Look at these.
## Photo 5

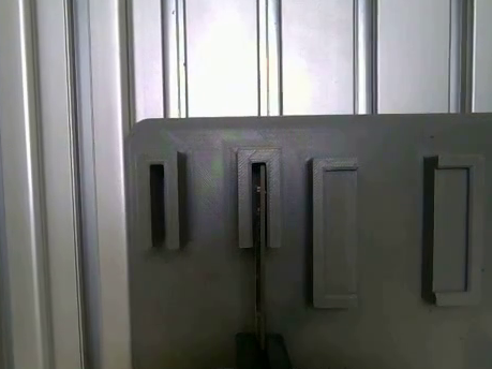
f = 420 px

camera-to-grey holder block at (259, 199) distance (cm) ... 15
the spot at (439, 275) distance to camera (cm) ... 16
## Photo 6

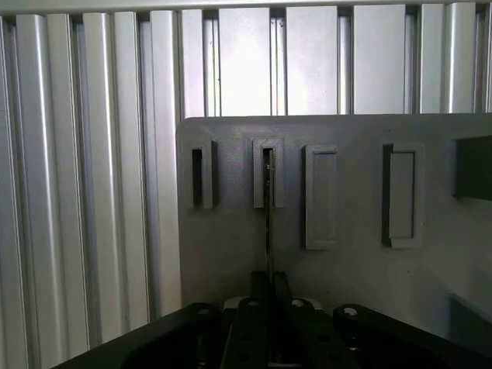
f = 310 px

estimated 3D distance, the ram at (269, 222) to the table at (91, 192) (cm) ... 11
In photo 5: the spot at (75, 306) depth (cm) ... 17
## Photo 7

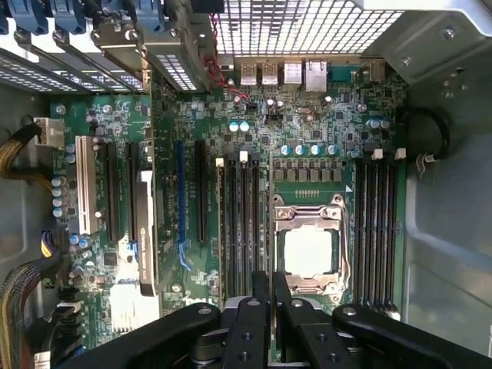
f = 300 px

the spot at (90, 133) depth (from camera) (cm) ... 27
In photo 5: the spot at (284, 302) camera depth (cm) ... 17
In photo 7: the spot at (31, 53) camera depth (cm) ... 18
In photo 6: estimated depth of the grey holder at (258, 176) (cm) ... 16
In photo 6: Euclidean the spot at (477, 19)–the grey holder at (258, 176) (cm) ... 16
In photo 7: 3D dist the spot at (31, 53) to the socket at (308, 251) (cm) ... 25
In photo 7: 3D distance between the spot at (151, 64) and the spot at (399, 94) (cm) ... 21
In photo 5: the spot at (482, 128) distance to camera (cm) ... 17
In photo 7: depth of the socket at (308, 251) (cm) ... 27
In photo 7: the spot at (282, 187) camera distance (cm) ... 28
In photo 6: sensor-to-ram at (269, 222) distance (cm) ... 17
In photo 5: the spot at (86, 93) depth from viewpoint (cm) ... 18
